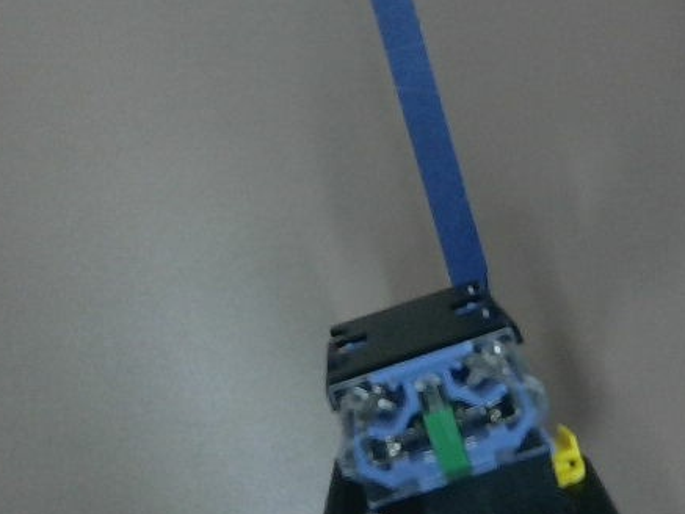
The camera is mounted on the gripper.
closest between the spot at (596, 376) and the spot at (372, 387)	spot at (372, 387)
